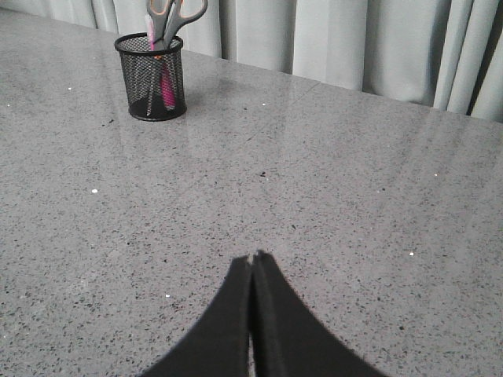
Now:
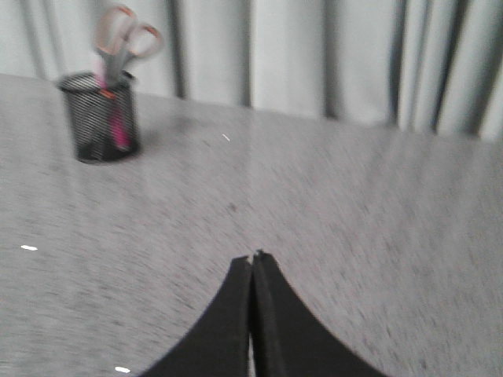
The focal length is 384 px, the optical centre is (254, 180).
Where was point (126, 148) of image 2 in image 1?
[172, 107]
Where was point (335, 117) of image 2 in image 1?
[372, 92]
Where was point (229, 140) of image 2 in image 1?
[266, 108]
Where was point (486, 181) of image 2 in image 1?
out of view
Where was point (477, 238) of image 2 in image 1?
[480, 225]
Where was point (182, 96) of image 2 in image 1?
[225, 57]
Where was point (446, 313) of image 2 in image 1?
[434, 287]
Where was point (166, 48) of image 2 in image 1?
[214, 8]
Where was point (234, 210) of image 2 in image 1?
[263, 177]
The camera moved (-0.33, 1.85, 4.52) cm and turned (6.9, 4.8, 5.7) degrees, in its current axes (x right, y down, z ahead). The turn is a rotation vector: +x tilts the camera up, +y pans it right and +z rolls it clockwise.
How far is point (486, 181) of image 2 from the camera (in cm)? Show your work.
Same point in image 1: out of view, so can't triangulate
Depth: about 43.6 cm
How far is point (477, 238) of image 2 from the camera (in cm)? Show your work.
Same point in image 1: (480, 225)
Lens distortion: small
Corrected for the turn = (480, 225) rotated by (-6.9, -4.8, -5.7) degrees = (448, 249)
Disparity in x = 448 - 477 = -29 px
Pixels from centre = 448 - 254 = 194 px
Depth = (focal length * move right - pixels from centre * move ahead) / disparity = (384 * (-0.33) - 194 * 4.52) / (-29) = (-126.72 - 876.88) / (-29) = -1003.6 / (-29) = 34.6 cm
